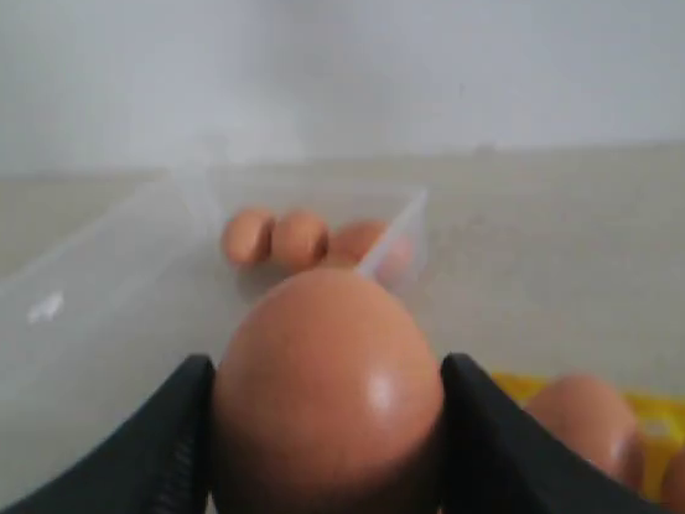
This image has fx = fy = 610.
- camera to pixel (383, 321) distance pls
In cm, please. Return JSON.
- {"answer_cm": 10.3}
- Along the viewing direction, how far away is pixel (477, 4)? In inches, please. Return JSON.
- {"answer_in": 19.1}
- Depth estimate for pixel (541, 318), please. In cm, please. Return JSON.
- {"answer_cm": 35.7}
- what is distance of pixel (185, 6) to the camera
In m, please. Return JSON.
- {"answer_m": 0.583}
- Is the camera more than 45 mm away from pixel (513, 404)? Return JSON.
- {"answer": true}
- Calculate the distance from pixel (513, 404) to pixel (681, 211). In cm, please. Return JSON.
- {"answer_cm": 37.8}
